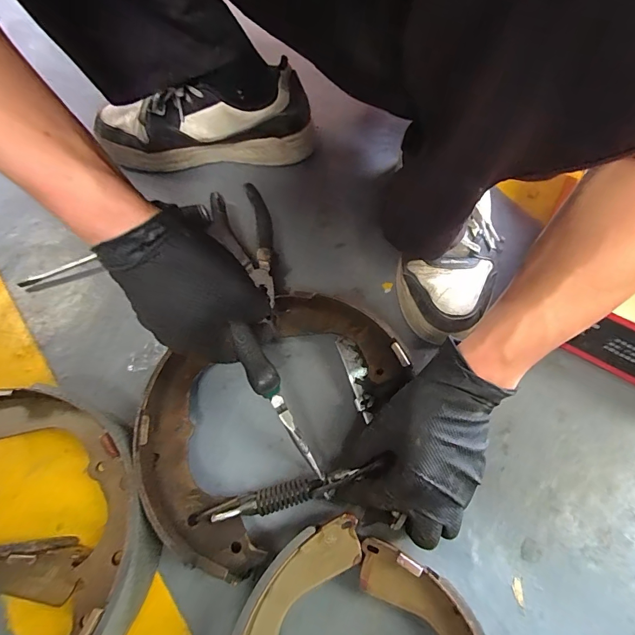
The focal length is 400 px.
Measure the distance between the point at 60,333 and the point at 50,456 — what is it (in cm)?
12.8

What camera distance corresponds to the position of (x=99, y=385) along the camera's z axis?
417 mm

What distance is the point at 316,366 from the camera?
16.92 inches

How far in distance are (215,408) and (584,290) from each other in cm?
34.4

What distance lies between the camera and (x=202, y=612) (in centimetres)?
33.9

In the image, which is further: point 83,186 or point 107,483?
point 107,483

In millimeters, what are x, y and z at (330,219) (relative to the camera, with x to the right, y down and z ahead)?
(20, -124, 511)

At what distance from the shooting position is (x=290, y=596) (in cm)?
31.4

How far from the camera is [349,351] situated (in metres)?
0.401

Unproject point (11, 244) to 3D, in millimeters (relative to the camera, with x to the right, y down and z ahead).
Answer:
(-357, -85, 520)

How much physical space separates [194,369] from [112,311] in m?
0.145

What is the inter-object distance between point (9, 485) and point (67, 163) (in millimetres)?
327

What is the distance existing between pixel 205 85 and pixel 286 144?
4.42 inches

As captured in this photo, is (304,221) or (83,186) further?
(304,221)

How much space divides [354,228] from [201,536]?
364 millimetres

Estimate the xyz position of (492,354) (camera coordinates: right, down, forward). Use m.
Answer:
(0.132, 0.028, 0.285)

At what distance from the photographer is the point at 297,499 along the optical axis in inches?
13.51

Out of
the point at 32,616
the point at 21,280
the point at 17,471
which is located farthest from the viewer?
the point at 21,280

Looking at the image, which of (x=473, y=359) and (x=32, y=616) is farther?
(x=32, y=616)

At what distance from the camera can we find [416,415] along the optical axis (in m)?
0.300

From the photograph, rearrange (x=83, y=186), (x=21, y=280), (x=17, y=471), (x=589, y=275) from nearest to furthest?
(x=83, y=186) < (x=589, y=275) < (x=17, y=471) < (x=21, y=280)

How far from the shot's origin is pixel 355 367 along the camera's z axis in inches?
15.61

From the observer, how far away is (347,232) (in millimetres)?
500
